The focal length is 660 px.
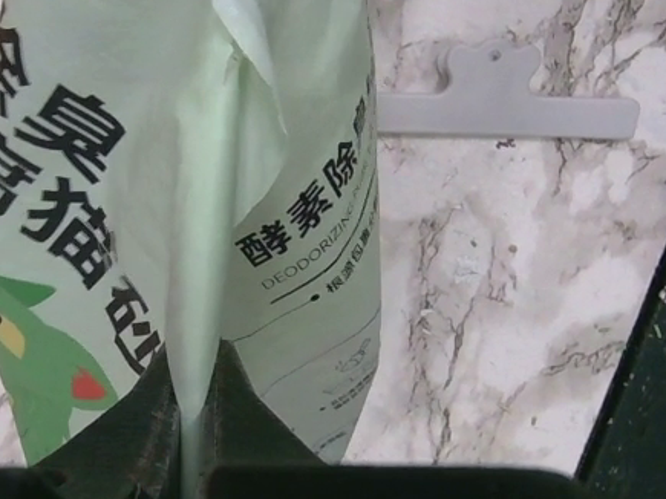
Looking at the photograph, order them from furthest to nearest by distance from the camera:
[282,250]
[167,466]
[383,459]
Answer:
[383,459], [282,250], [167,466]

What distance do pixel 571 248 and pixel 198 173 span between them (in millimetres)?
277

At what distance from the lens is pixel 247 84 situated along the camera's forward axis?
0.391ft

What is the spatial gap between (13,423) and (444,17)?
1.004 ft

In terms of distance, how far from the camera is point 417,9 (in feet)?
1.158

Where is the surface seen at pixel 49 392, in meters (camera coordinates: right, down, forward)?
(-0.085, 0.043, 0.188)

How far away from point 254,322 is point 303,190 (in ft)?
0.117

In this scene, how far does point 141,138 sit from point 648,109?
0.984 ft

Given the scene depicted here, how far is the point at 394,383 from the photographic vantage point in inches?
13.51

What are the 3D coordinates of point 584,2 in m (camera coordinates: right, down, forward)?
(0.125, -0.126, 0.362)

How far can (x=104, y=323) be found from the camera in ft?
0.549

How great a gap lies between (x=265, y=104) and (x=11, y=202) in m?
0.088

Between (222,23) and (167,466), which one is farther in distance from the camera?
(222,23)

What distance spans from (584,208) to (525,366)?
0.085 metres

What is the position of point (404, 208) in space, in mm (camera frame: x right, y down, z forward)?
(35, -20, 348)

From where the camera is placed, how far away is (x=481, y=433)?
1.138 feet

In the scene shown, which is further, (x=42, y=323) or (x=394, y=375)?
(x=394, y=375)

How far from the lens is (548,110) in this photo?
0.348 metres

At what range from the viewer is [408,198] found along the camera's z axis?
1.142 ft

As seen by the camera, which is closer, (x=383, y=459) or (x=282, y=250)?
(x=282, y=250)

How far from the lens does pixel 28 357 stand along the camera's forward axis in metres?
0.187

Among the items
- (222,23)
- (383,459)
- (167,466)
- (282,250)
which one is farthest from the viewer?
(383,459)

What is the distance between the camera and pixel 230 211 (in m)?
0.121
